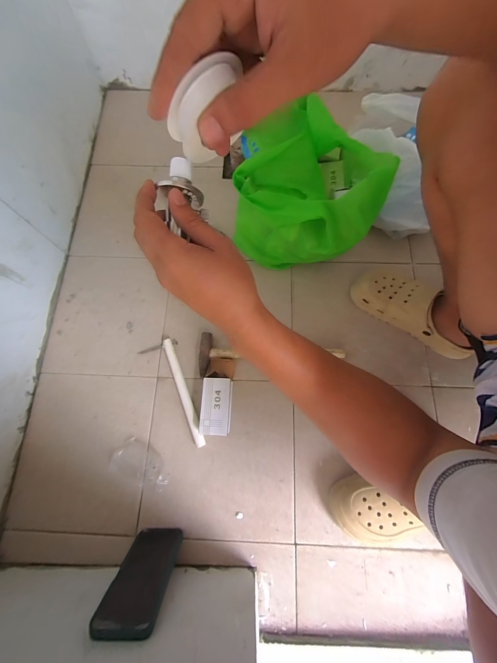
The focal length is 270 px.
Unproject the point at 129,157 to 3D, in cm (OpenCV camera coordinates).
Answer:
(-34.6, -50.6, 77.1)

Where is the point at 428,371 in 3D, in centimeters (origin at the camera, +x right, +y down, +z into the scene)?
(39.6, 8.7, 58.3)

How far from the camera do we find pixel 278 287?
0.642 metres

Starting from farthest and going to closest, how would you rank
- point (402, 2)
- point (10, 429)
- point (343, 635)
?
1. point (10, 429)
2. point (343, 635)
3. point (402, 2)

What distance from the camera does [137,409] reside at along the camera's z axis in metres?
0.563

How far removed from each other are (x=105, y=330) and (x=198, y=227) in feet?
1.585

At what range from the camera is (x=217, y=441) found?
1.766 feet

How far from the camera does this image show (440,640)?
0.440 metres

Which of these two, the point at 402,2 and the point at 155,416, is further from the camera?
the point at 155,416

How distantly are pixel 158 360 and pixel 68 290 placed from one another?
0.293m

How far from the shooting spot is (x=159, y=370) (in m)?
0.590

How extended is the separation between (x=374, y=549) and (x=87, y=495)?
0.545 m

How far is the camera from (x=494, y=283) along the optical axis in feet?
1.075

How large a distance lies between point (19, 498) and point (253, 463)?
1.488 feet

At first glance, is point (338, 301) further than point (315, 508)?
Yes

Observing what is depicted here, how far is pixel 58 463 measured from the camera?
1.727 feet

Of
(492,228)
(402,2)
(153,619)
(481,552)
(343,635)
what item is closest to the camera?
(402,2)

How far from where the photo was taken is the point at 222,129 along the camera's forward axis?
0.571 feet

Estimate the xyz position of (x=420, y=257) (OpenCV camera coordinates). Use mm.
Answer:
(428, -183, 660)

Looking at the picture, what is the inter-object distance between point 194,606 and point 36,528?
0.336m

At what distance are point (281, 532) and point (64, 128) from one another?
1034 millimetres

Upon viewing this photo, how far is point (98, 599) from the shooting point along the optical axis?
0.407 m
